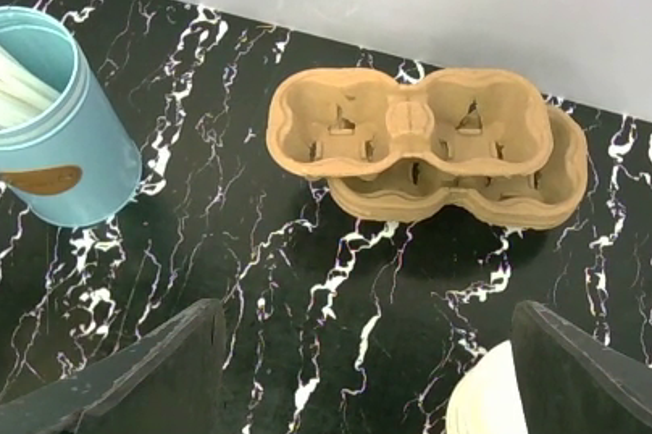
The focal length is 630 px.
[request] Moving sideways, through which edge could the light-blue cup leave the frame only after the longer trip: left or right?
A: right B: left
[reply] A
[request] If things can only be pushed rightward in the camera's view, which of the brown moulded-pulp two-cup carrier @ (473,141) or the light-blue cup should be pushed to widen the gap between them?
A: the brown moulded-pulp two-cup carrier B: the light-blue cup
[reply] A
[request] After a 90-degree clockwise rotation of the image, is the brown pulp cup carrier @ (341,121) positioned above or below the brown moulded-pulp two-cup carrier @ (473,141)?
A: below B: above
[reply] B
